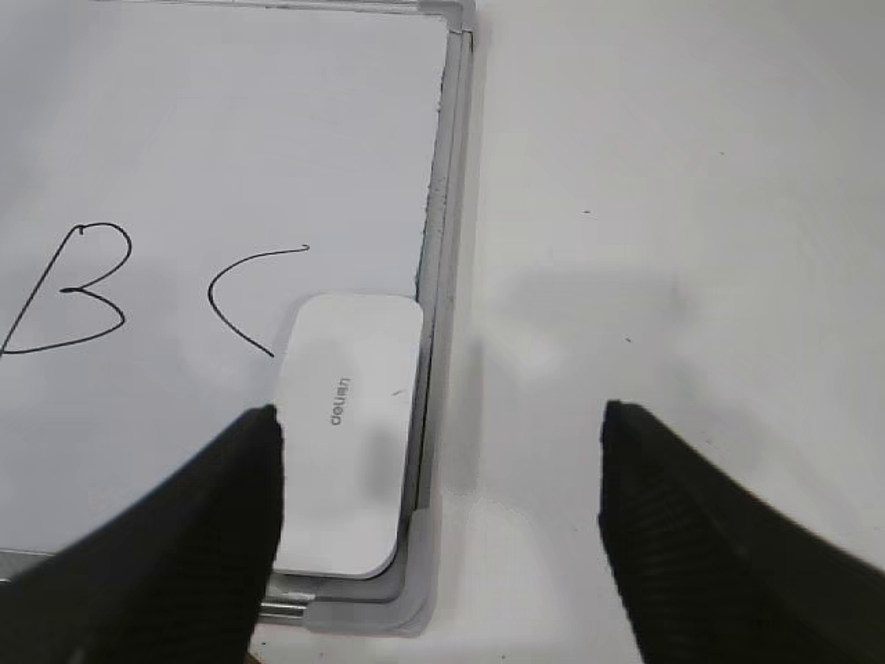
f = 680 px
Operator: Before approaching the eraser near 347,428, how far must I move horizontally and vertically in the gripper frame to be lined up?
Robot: You'd move 3.7 centimetres to the left and 9.5 centimetres down.
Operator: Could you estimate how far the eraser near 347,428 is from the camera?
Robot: I'd say 29.2 centimetres.
